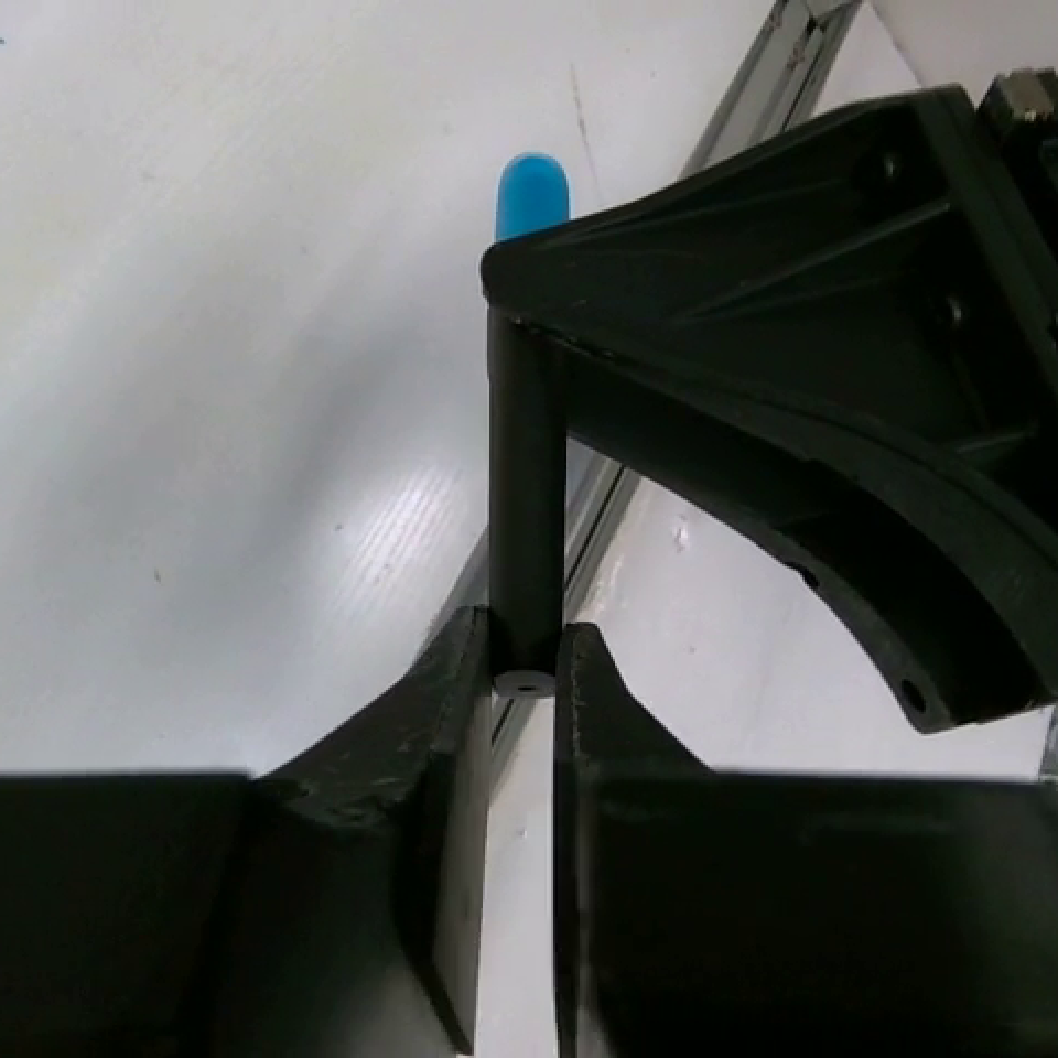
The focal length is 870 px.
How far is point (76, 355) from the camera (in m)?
0.306
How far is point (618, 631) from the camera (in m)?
0.448
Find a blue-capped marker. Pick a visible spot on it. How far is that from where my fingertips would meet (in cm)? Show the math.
Where the fingertips would meet: at (526, 634), depth ≈ 14.9 cm
Blue-capped marker: at (534, 199), depth ≈ 17.6 cm
Ahead = object depth − fingertip depth = 17.6 − 14.9 = 2.7 cm
Right of the fingertips ≈ 0.0 cm
Down from the fingertips ≈ -8.5 cm
Straight-line distance = √(ahead² + right² + down²) = √(2.7² + 0.0² + (-8.5)²) = 8.9 cm
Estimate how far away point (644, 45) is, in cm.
48.9
